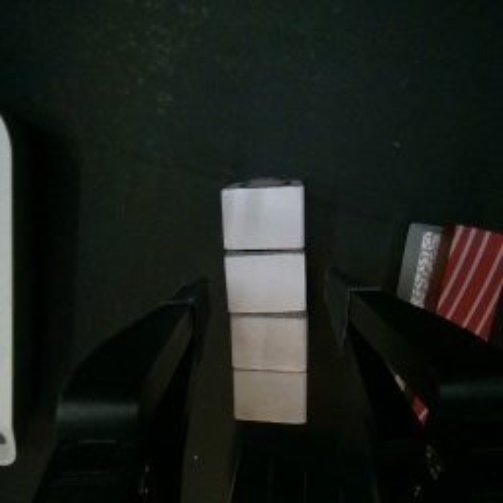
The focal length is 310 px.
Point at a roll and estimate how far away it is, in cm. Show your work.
Location: (266, 344)
Edges: (227, 303), (305, 300)
Size in the image = sqrt((305 - 227)^2 + (303 - 300)^2) = 78 px
Real size: about 3.5 cm
Depth = focal length * real size / size in the image = 310 * 3.5 / 78 = 13.9 cm
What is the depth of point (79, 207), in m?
0.19
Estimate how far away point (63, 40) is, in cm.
17.4
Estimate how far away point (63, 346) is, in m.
0.21
